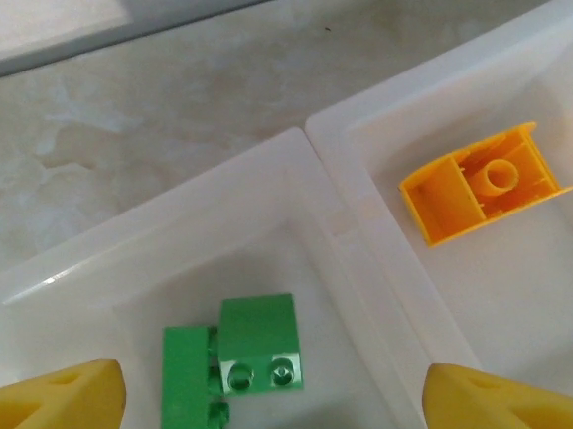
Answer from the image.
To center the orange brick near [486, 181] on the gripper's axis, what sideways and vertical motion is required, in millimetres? 84 millimetres right; 25 millimetres up
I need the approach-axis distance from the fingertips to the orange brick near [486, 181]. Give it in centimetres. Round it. around 8 centimetres
